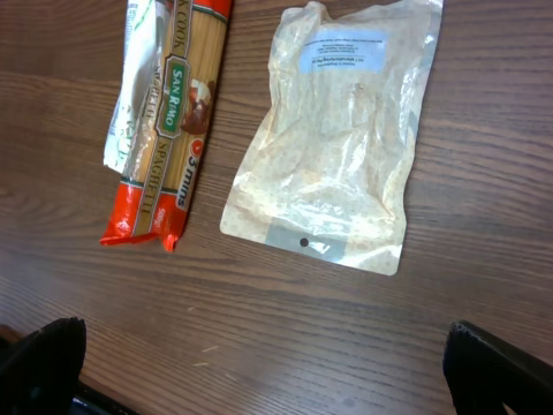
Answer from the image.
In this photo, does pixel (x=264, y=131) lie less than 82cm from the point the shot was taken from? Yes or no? Yes
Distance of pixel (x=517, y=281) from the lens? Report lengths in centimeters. 29.5cm
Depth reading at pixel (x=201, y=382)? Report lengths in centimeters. 39.2cm
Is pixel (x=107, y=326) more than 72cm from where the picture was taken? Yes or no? No
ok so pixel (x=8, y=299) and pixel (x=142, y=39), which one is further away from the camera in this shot Pixel (x=8, y=299)
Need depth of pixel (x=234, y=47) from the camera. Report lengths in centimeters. 38.6cm
